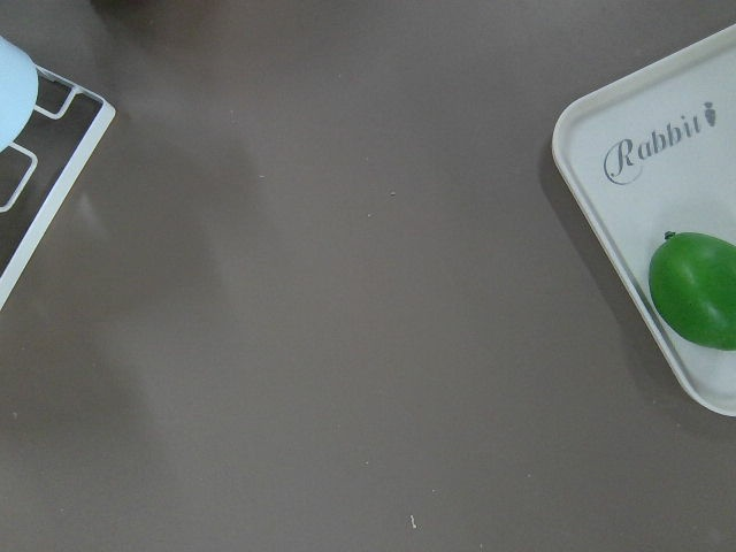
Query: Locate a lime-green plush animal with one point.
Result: No lime-green plush animal in view, so I can't say.
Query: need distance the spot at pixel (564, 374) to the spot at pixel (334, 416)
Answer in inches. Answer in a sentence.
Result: The distance is about 5.8 in.
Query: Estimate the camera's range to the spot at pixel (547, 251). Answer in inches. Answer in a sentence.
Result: It's roughly 13.7 in from the lens.
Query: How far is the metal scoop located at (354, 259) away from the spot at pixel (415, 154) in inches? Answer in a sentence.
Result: I can't see the metal scoop here.
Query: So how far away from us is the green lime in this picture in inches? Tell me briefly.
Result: About 11.8 in from the camera.
